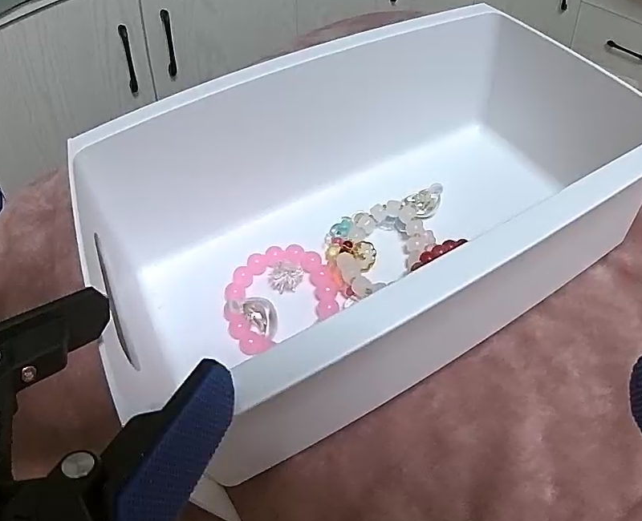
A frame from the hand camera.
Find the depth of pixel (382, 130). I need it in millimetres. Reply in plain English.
The image puts pixel (382, 130) at a depth of 327 millimetres.
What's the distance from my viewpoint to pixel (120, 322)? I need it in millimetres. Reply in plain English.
The depth of pixel (120, 322) is 205 millimetres.
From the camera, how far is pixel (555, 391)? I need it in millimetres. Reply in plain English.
Pixel (555, 391) lies at roughly 221 millimetres from the camera.
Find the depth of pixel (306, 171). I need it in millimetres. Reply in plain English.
The camera sees pixel (306, 171) at a depth of 321 millimetres.
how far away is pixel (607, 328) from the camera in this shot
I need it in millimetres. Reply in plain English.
The estimated depth of pixel (607, 328) from the camera is 238 millimetres.
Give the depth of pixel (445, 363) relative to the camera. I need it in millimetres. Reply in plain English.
By my estimate, pixel (445, 363) is 235 millimetres from the camera.
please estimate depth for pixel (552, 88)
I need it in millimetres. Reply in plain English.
Looking through the camera, pixel (552, 88) is about 278 millimetres away.
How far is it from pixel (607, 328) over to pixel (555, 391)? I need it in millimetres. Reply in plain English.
Taking depth into account, pixel (607, 328) and pixel (555, 391) are 53 millimetres apart.
